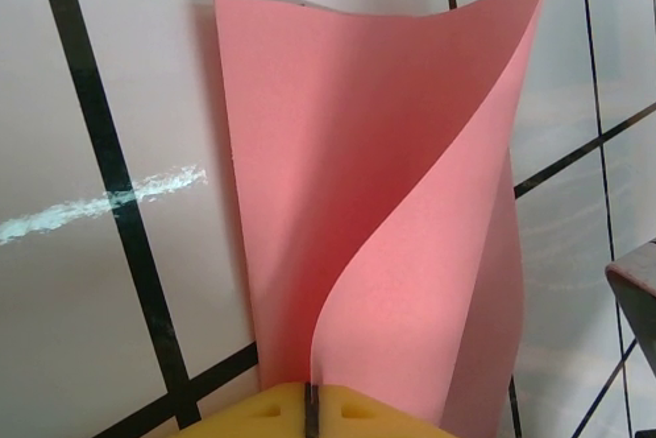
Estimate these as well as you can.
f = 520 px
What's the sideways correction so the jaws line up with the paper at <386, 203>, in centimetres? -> right: 1.4 centimetres
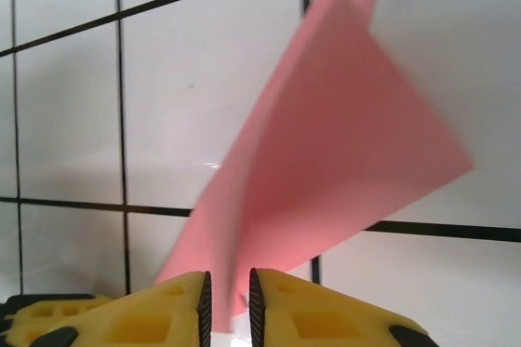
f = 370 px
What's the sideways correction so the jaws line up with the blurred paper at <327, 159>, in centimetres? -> right: 3.6 centimetres
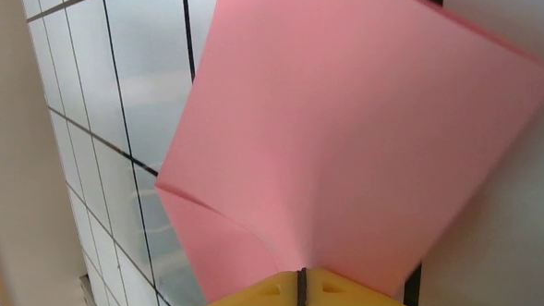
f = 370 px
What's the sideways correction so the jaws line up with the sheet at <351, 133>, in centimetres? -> right: 1.0 centimetres
